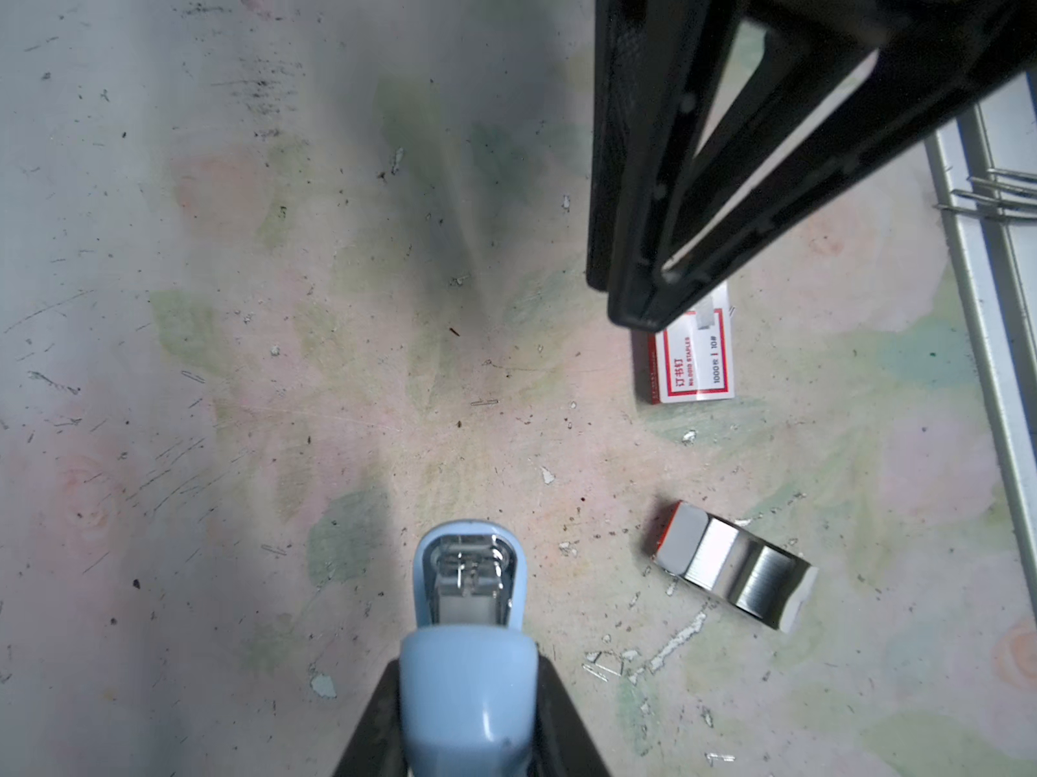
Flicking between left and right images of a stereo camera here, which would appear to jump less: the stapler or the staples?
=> the staples
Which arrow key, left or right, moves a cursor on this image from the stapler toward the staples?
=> right
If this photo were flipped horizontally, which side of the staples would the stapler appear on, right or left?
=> right
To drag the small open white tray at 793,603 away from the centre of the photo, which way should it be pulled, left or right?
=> right
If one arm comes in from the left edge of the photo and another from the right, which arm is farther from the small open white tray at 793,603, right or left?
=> left
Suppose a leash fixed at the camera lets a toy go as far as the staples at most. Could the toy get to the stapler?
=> yes
